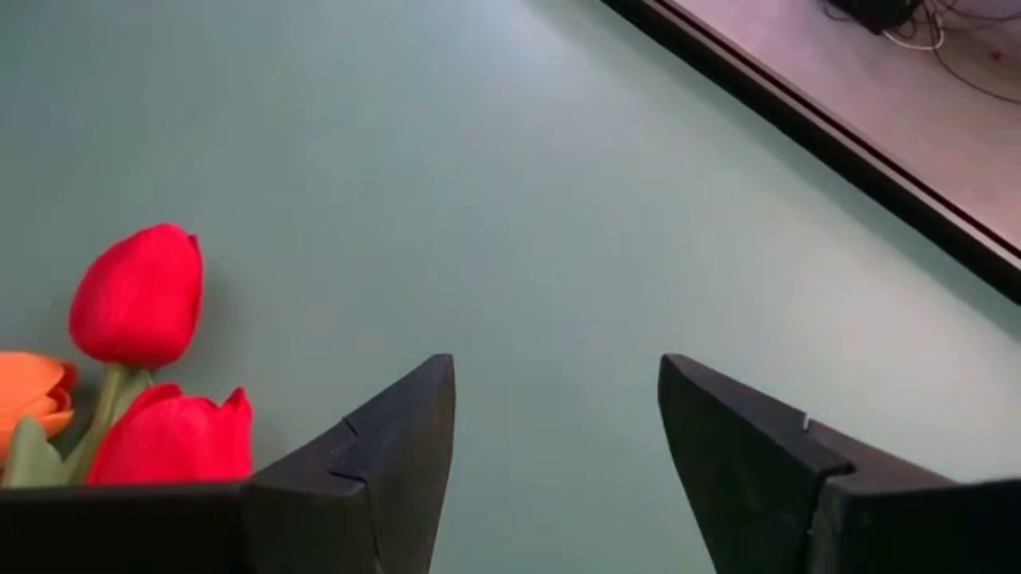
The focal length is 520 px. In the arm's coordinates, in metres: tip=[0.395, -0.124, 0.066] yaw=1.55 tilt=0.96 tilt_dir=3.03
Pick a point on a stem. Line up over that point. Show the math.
Stem: at (118, 373)
Spot straight below the gripper: (526, 465)
Error right in the image: about -0.120 m
Error up in the image: about 0.017 m
Image right, in the arm's axes = (cos(yaw), sin(yaw)) = (cos(1.55), sin(1.55)) = (0.021, 1.000)
Image up, in the arm's axes = (-sin(yaw), cos(yaw)) = (-1.000, 0.021)
Move = error right * image right + error up * image up = -0.120 * (0.021, 1.000) + 0.017 * (-1.000, 0.021) = (-0.020, -0.120) m
New position = tip + move = (0.395, -0.124) + (-0.020, -0.120) = (0.375, -0.244) m
Distance to move = sqrt((-0.020)^2 + (-0.120)^2) = 0.122 m
Lined up before the move (within 0.02 m)? 0.122 >= 0.02, so no
